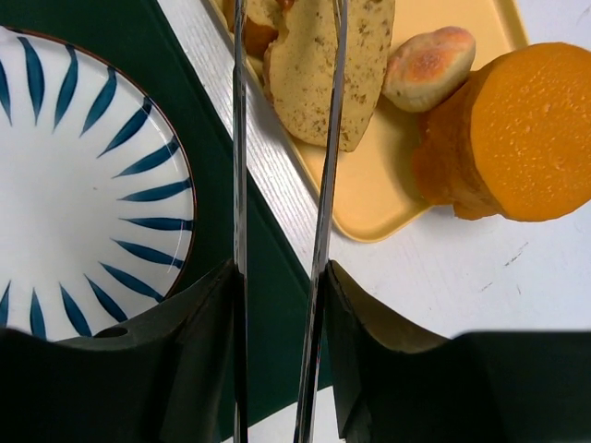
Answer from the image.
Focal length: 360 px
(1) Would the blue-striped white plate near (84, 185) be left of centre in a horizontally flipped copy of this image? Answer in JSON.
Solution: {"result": "no"}
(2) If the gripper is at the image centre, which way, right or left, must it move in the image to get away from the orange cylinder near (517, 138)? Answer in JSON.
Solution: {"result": "left"}
